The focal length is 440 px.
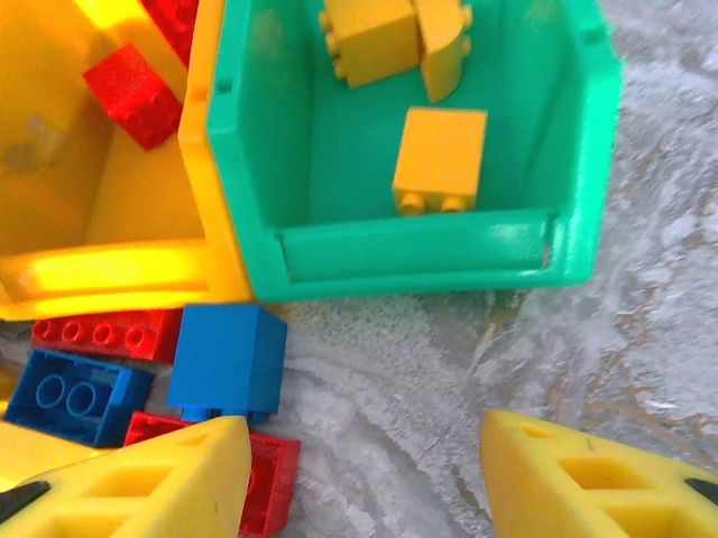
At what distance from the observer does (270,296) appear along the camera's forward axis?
0.536ft

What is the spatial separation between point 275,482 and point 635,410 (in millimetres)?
130

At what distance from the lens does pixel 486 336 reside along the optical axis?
0.176 meters

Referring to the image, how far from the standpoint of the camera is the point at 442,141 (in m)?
0.172

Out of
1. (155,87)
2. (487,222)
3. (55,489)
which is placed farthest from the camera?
(155,87)

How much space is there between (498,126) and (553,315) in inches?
3.65

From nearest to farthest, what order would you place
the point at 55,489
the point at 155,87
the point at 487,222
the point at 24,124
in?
the point at 55,489 < the point at 487,222 < the point at 24,124 < the point at 155,87

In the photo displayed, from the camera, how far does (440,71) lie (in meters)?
0.203

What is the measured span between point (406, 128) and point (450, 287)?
68 mm

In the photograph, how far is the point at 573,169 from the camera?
13.0 centimetres

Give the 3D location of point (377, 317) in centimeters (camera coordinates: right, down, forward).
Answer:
(0.7, 2.1, 18.7)

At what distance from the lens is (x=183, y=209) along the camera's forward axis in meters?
0.222

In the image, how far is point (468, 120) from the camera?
0.173m

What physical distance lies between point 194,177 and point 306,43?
12.3 cm

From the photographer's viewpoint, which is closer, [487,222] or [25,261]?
[487,222]

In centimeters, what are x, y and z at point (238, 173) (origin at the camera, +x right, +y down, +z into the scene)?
(-3.9, -3.1, 14.0)

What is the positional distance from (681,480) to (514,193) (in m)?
0.147

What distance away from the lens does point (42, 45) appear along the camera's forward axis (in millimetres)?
209

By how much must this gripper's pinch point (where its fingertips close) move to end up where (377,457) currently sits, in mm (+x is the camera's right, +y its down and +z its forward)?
(5, 37, 74)

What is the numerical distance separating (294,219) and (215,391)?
74 mm

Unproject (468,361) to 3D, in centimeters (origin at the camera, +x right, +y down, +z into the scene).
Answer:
(4.3, 3.7, 17.4)

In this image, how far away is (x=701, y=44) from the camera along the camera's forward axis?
204 millimetres

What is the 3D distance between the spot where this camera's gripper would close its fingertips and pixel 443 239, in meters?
0.077

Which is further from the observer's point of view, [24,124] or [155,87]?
[155,87]

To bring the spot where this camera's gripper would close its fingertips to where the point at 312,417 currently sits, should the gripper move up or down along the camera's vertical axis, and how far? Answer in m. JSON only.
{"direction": "down", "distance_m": 0.025}

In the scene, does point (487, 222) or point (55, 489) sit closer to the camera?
point (55, 489)

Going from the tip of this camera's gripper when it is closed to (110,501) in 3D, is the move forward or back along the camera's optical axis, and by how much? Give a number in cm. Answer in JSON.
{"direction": "back", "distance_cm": 3.4}
